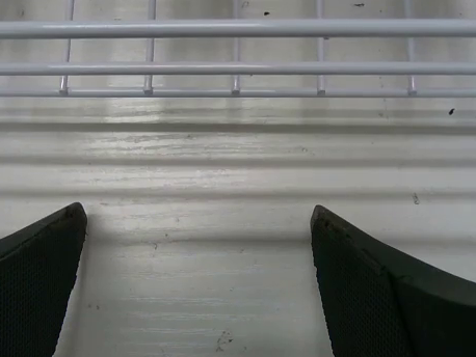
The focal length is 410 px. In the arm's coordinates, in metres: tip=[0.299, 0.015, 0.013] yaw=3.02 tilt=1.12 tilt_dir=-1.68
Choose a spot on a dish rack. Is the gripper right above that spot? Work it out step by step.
Dish rack: at (407, 28)
Spot straight below the gripper: (196, 216)
Gap right in the image ≈ 0.045 m
Gap up in the image ≈ 0.028 m
Image right, in the arm's axes = (cos(yaw), sin(yaw)) = (cos(3.02), sin(3.02)) = (-0.993, 0.121)
Image up, in the arm's axes = (-sin(yaw), cos(yaw)) = (-0.121, -0.993)
Move = gap right · image right + gap up · image up = 0.045 · (-0.993, 0.121) + 0.028 · (-0.121, -0.993) = (-0.048, -0.022) m
Goal = tip + move = (0.299, 0.015) + (-0.048, -0.022) = (0.251, -0.007) m
Distance to move = √((-0.048)² + (-0.022)²) = 0.053 m
Lined up (within 0.02 m)? 0.053 ≥ 0.02, so no
